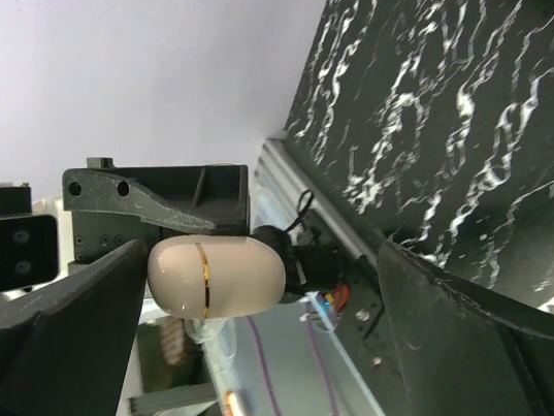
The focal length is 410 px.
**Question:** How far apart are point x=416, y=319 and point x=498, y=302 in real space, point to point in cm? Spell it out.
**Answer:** Three centimetres.

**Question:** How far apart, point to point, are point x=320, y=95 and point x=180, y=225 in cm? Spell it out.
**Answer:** Forty-nine centimetres.

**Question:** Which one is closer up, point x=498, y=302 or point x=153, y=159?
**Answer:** Point x=498, y=302.

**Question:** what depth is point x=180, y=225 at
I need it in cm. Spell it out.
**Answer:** Seventeen centimetres.

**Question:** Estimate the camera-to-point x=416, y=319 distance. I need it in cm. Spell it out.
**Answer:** Eleven centimetres.

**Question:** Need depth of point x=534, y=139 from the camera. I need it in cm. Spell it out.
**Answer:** Thirty-four centimetres.

